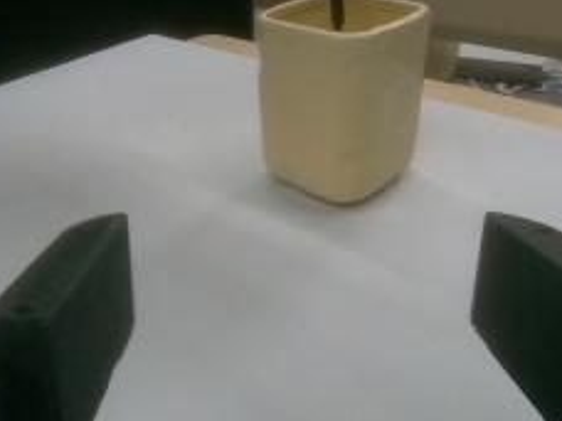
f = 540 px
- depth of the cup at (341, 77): 28.7 centimetres
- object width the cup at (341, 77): 9.8 centimetres
